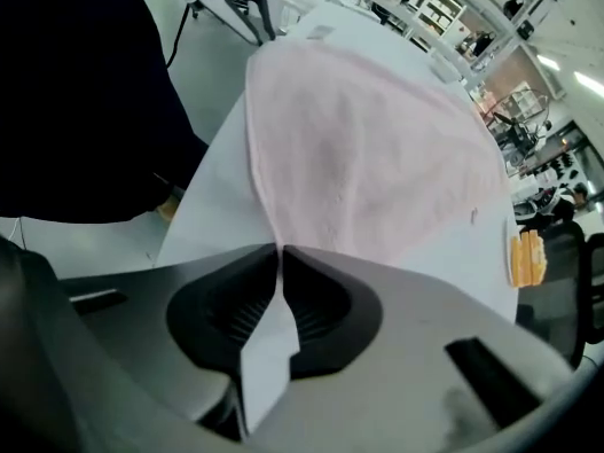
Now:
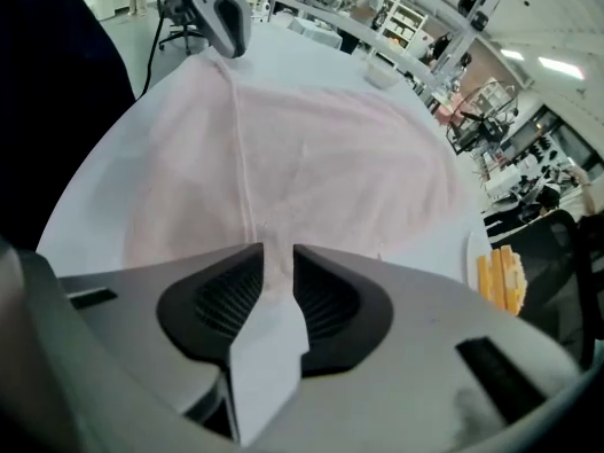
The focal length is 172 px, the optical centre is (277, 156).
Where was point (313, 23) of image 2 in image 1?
[352, 1]
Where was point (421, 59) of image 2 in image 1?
[457, 50]
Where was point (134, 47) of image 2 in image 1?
[162, 18]
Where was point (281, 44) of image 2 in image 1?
[360, 25]
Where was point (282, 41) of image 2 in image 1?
[359, 23]
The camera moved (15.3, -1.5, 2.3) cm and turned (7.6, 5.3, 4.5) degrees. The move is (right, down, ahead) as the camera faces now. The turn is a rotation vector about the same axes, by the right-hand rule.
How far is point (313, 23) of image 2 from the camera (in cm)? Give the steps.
Same point in image 1: (352, 1)
Lens distortion: too large to triangulate
Depth by eye: about 228.8 cm
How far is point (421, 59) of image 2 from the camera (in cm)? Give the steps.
Same point in image 1: (457, 50)
Lens distortion: too large to triangulate
Depth by eye: about 379.7 cm
